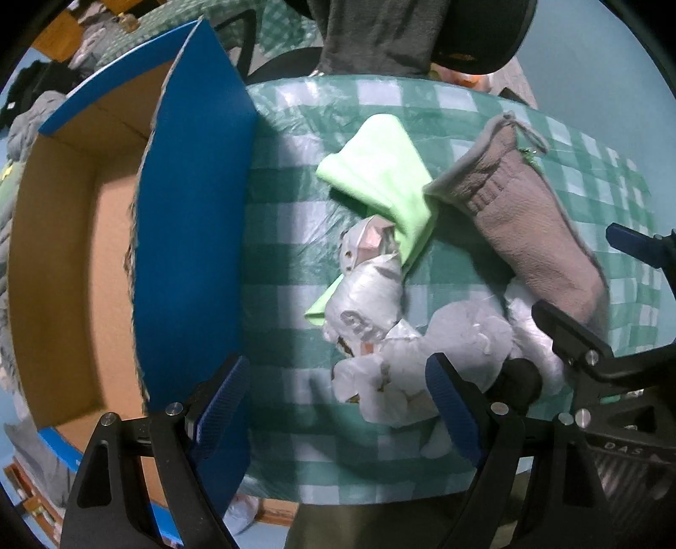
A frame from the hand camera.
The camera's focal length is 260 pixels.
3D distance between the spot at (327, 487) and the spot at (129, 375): 8.5 inches
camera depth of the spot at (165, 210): 3.3 inches
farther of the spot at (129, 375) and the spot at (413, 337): the spot at (129, 375)
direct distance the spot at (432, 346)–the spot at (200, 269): 5.6 inches
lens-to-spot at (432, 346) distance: 6.0 inches
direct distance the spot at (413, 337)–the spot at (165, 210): 5.0 inches
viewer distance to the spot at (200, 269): 4.6 inches
